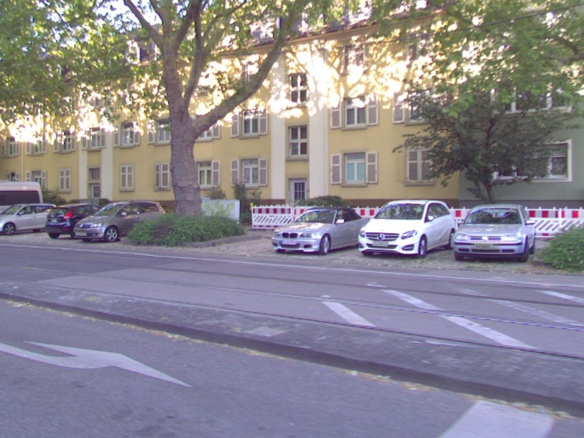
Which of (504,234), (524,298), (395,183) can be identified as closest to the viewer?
(524,298)

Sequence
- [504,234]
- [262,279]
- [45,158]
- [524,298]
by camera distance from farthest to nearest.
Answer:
[45,158]
[504,234]
[262,279]
[524,298]

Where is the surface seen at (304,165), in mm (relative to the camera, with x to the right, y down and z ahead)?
(636, -2852, 32322)

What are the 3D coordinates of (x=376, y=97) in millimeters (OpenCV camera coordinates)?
(4277, -6061, 30254)

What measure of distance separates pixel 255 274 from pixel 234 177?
77.2ft

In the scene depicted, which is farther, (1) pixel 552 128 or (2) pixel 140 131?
(2) pixel 140 131

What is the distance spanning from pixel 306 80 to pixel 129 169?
48.0 feet

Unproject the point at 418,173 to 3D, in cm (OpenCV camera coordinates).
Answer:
(611, -220, 2933)

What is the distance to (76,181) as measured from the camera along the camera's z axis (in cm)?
4217

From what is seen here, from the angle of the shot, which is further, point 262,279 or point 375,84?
point 375,84

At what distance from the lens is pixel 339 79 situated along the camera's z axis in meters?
31.3

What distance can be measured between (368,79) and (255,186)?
8901 mm

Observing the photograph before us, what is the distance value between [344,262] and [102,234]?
33.5 ft

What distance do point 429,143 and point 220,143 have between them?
1488 cm

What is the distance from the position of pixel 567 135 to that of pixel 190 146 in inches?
624

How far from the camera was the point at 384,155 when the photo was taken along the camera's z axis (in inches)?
1189

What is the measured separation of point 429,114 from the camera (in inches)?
959

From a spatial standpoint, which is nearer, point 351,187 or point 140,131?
point 351,187

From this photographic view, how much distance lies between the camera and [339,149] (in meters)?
31.4

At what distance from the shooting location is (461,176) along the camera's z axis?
27.8 meters

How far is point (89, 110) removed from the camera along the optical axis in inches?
1616

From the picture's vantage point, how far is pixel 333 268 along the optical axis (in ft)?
44.9

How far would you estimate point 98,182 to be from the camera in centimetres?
4108
